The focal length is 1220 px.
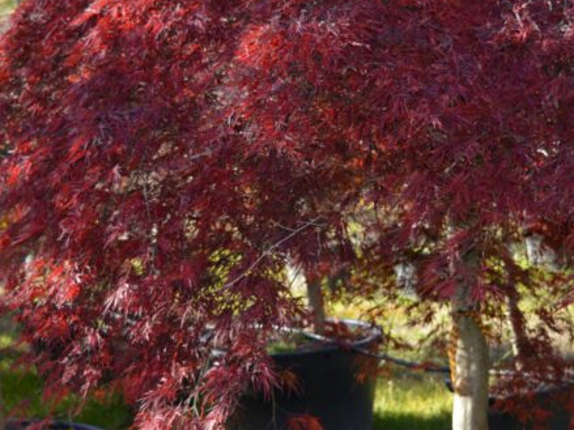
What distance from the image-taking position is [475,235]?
2.99m

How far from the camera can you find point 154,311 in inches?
128

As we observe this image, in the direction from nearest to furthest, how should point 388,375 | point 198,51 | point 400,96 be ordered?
point 400,96
point 198,51
point 388,375

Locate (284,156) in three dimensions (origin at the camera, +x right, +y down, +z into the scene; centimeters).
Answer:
(-1, -15, 315)

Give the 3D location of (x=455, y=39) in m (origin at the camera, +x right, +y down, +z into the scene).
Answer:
(0.40, -0.42, 2.87)

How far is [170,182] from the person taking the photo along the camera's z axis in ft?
10.7

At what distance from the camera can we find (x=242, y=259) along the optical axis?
122 inches

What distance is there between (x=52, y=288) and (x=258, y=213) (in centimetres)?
65

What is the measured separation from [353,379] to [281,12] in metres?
4.23

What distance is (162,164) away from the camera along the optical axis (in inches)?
128

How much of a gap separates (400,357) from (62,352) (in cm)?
517

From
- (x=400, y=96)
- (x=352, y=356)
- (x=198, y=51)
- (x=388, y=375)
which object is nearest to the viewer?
(x=400, y=96)

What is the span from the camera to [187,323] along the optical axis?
3.39m

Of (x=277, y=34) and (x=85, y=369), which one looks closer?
(x=277, y=34)

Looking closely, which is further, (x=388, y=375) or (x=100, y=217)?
(x=388, y=375)

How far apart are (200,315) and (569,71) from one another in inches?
44.9

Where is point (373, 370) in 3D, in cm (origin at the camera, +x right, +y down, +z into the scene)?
(44, 78, 615)

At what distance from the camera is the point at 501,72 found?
2837 mm

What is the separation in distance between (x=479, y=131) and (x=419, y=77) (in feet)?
0.61

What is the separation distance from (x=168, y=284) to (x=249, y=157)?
0.39m

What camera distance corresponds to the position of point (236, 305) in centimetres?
317

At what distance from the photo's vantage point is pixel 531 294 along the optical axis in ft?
12.3

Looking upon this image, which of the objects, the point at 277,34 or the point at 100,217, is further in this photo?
the point at 100,217
